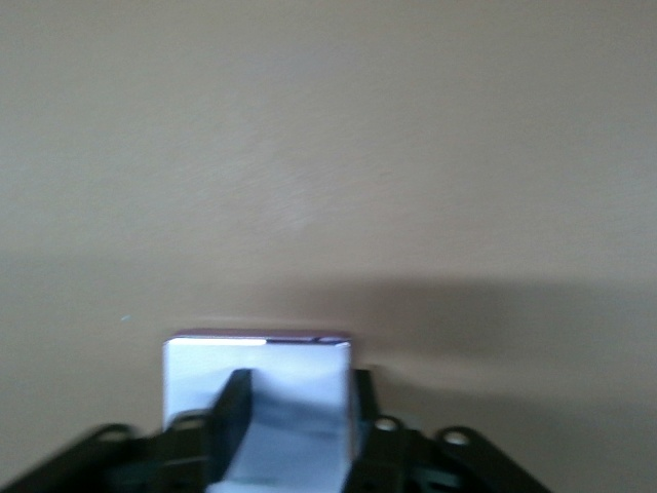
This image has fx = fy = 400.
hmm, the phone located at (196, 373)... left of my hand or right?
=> Left
